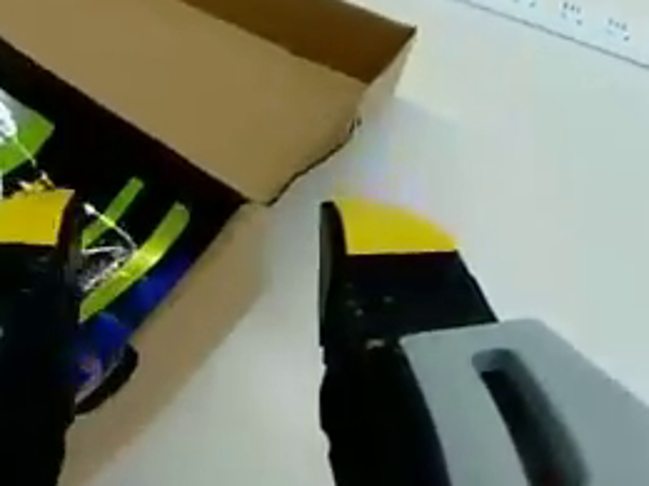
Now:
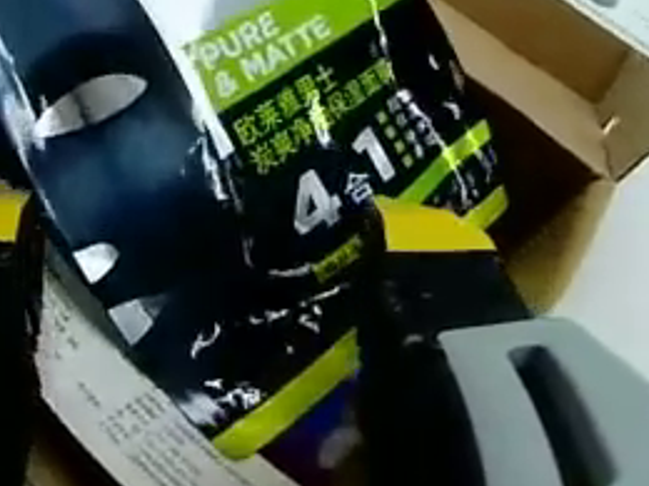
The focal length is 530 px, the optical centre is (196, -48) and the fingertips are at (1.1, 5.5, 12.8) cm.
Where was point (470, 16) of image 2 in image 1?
[256, 32]
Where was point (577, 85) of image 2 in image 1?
[363, 74]
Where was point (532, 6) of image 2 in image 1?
[297, 8]
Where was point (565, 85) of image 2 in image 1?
[349, 77]
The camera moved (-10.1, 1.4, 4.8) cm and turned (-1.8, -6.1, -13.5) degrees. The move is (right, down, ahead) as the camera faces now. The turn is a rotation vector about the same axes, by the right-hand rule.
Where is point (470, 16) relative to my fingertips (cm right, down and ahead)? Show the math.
Same point in image 1: (256, 32)
Lens distortion: too large to triangulate
Depth by eye ≈ 27.9 cm
Right of the camera ≈ 16.0 cm
Down from the camera ≈ 3.7 cm
Offset = (right, down, depth) - fingertips = (16.0, 3.7, 27.9) - (1.1, 5.5, 12.8) = (14.9, -1.8, 15.1) cm
Would the fingertips close on that exact spot? no
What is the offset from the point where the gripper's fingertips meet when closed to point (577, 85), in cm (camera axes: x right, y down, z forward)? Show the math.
Same point in image 1: (363, 74)
Lens distortion: too large to triangulate
Depth by eye ≈ 23.0 cm
Right of the camera ≈ 21.0 cm
Down from the camera ≈ 7.4 cm
Offset = (right, down, depth) - fingertips = (21.0, 7.4, 23.0) - (1.1, 5.5, 12.8) = (19.9, 1.9, 10.2) cm
Would the fingertips close on that exact spot? no
